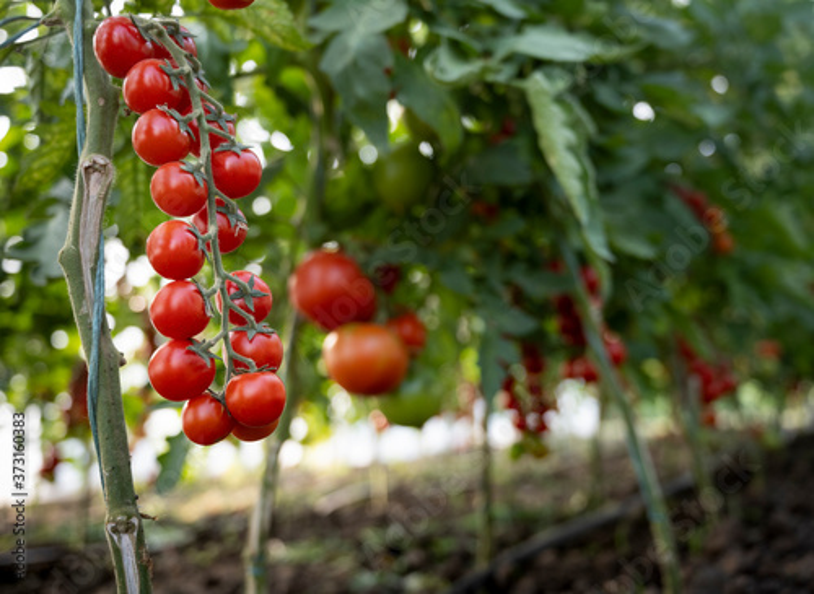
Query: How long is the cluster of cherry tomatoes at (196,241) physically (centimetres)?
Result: Roughly 19.9 centimetres.
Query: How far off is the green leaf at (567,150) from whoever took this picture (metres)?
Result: Roughly 0.632 metres.
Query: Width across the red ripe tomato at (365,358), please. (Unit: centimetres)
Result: Roughly 7.1 centimetres.
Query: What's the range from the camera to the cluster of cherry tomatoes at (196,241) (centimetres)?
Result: Roughly 45.5 centimetres.
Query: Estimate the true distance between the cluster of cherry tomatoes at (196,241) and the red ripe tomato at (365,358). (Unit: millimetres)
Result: Roughly 349 millimetres.
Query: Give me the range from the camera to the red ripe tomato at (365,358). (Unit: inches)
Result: Roughly 31.1 inches.
